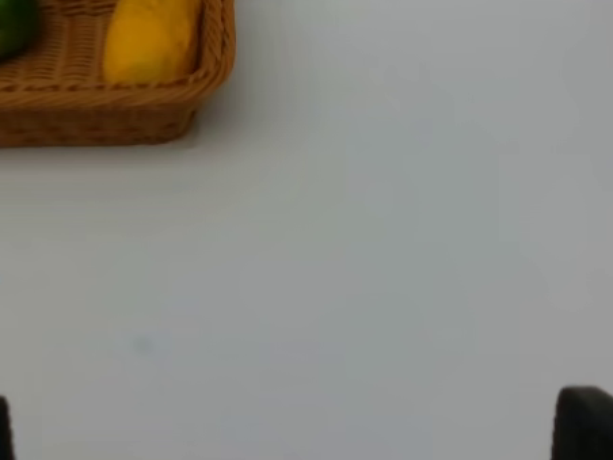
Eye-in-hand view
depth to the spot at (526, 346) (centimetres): 43.1
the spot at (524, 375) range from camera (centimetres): 41.9
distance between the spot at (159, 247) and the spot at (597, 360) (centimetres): 24.3
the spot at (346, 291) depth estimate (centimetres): 45.3
